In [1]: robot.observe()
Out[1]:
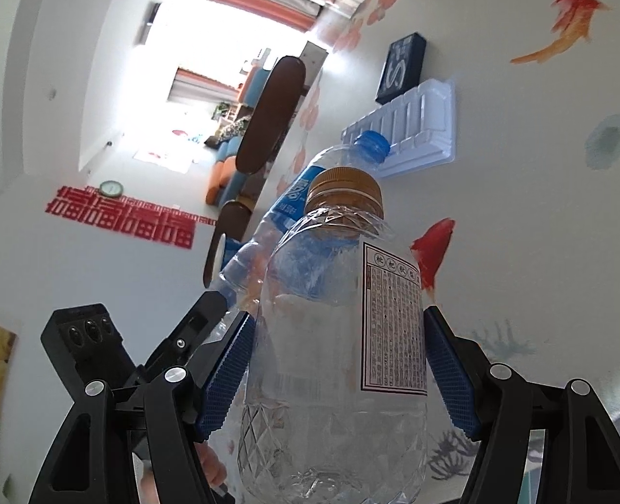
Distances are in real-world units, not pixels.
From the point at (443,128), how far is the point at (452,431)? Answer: I get 23.0 cm.
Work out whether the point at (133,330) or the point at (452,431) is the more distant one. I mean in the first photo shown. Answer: That would be the point at (133,330).
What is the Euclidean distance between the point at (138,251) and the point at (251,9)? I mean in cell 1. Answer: Looks like 522.6 cm.
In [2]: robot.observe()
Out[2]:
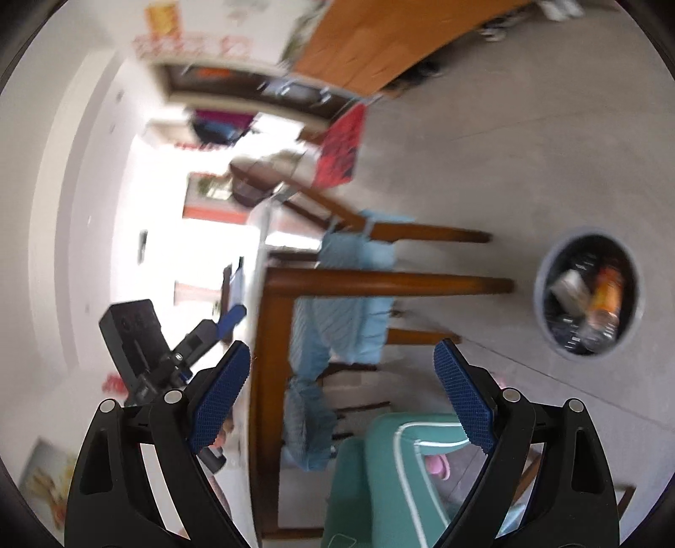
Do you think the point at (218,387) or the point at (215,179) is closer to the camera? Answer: It's the point at (218,387).
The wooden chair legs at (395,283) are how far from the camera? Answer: Somewhere near 51.4 cm.
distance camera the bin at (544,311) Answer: 39.3 cm from the camera.
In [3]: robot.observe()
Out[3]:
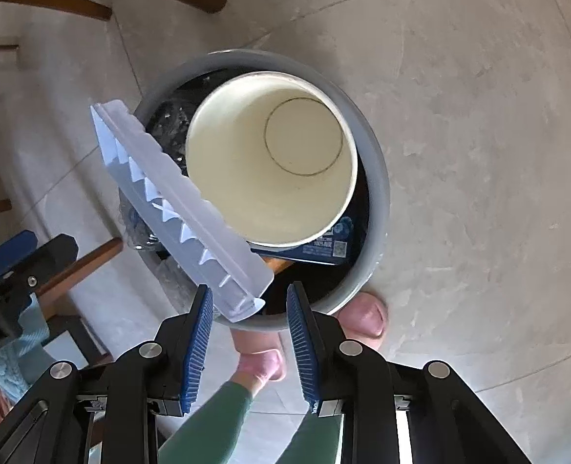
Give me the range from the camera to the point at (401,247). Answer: The depth is 49.6 cm.
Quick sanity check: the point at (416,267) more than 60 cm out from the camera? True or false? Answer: False.
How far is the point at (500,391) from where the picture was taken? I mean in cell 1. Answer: 6.5 cm, roughly.
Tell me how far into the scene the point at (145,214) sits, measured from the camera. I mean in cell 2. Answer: 350.9 cm or so.
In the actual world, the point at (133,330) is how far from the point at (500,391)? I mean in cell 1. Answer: Estimated: 137.5 cm.
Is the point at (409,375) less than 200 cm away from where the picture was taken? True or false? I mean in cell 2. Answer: True.
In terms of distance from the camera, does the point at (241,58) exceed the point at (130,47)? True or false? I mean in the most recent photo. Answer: False.
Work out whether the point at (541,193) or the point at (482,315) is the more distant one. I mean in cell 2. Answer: The point at (482,315) is deeper.
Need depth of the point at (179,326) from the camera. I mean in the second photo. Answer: Roughly 500.6 cm from the viewpoint.
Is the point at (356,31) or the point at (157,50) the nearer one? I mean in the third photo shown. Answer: That would be the point at (356,31).
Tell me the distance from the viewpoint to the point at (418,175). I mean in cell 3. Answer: Looks like 44.6 cm.
